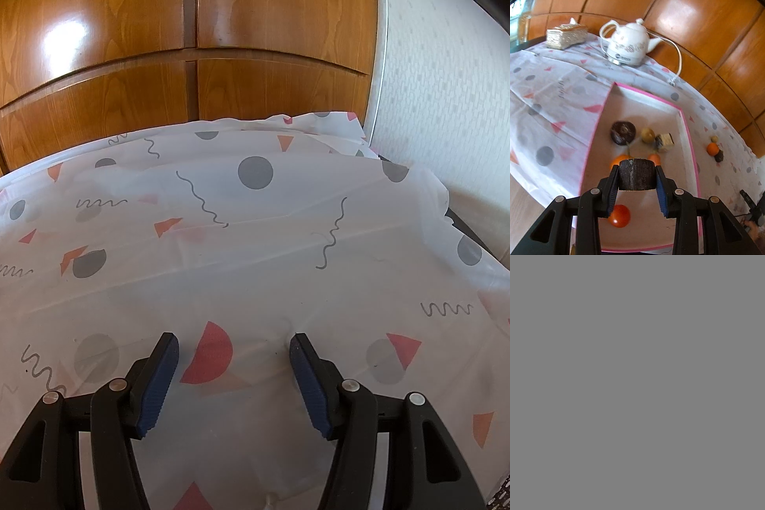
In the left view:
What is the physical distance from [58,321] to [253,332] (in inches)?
4.94

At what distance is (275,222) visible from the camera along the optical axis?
0.195 metres

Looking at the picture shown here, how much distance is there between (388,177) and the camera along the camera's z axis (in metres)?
0.196

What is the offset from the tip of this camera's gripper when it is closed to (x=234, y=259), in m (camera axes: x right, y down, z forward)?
(-0.004, -0.044, 0.037)

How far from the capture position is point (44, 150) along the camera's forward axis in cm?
27.4

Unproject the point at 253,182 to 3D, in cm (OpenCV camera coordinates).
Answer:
(-0.1, -6.5, 20.9)

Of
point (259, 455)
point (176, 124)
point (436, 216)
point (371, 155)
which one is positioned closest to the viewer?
point (259, 455)

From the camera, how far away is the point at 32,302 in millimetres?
118

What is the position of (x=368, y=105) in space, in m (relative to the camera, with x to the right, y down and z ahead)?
(0.273, -0.353, 0.444)

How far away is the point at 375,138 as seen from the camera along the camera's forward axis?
1.532 feet

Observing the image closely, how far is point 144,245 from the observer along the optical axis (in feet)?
0.555

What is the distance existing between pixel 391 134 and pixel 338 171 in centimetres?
37.3

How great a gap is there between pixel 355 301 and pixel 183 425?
12.4 centimetres

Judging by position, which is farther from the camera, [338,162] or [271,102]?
[271,102]

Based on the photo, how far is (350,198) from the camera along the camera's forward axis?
0.665 feet

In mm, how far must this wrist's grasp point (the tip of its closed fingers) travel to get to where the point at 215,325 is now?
14

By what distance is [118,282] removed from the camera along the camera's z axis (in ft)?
0.460

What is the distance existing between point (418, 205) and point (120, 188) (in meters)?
0.307

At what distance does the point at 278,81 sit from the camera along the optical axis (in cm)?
35.8

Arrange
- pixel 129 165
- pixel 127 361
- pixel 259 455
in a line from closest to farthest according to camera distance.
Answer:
1. pixel 259 455
2. pixel 127 361
3. pixel 129 165

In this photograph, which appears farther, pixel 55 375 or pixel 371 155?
pixel 371 155

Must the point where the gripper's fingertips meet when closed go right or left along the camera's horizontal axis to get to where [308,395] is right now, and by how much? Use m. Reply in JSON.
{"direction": "right", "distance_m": 0.033}

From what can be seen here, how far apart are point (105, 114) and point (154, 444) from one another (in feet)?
1.438

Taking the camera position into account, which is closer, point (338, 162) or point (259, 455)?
point (259, 455)

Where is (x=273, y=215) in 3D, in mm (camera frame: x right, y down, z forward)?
(15, -33, 202)

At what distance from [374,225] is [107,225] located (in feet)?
0.785

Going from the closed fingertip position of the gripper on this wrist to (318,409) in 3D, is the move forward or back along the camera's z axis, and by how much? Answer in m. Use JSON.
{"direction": "back", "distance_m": 0.056}
